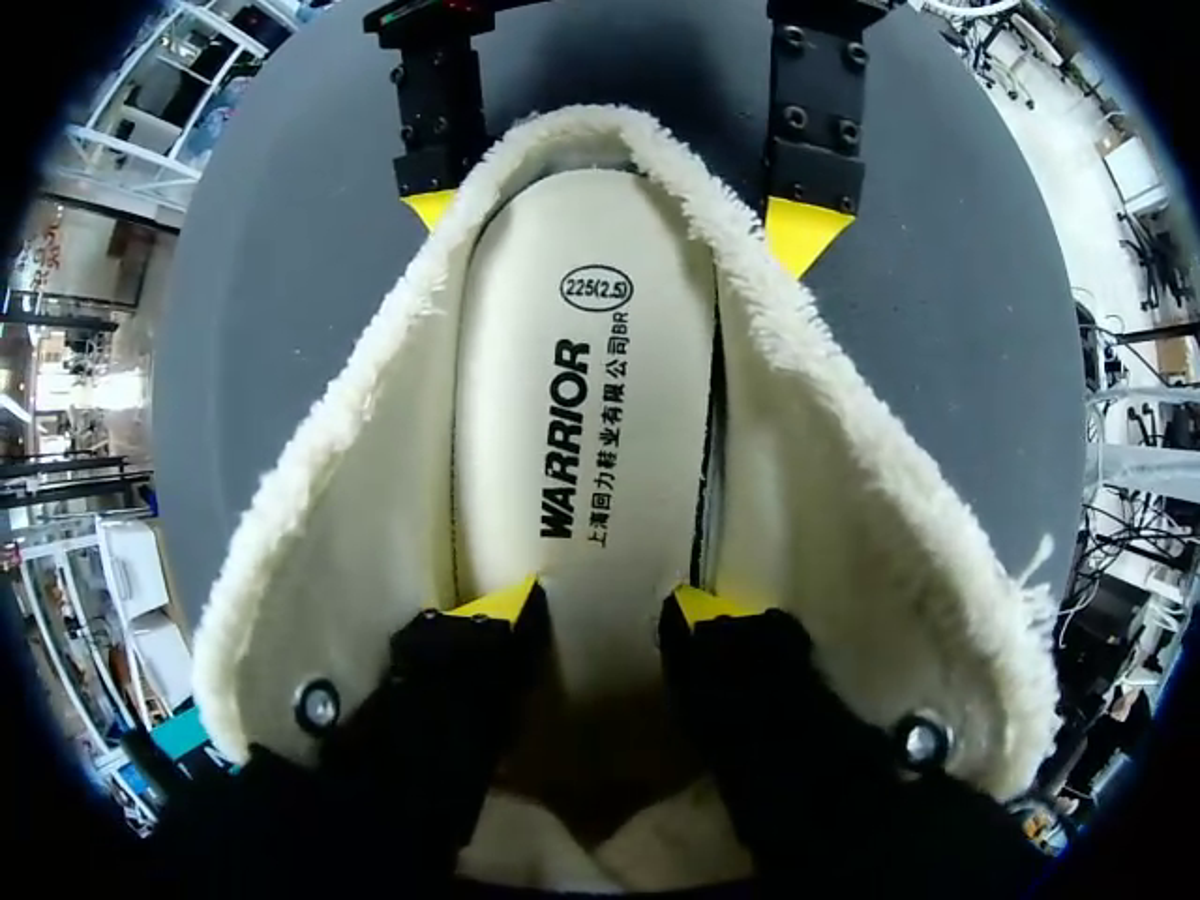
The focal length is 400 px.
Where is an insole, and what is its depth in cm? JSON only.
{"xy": [589, 304], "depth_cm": 9.1}
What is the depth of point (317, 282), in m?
0.132
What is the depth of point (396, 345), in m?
0.063
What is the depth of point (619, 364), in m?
0.092
